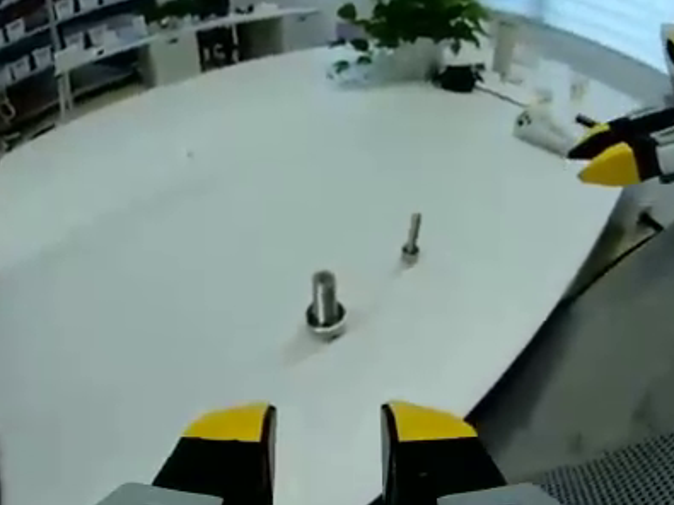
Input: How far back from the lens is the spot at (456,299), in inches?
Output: 14.1 in
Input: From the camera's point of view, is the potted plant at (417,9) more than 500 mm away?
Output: Yes
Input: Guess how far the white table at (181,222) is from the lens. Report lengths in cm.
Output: 45.3 cm
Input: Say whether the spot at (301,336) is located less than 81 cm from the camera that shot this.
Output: Yes
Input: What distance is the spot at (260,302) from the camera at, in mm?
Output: 356 mm
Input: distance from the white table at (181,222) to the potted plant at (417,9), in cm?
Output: 77.5 cm
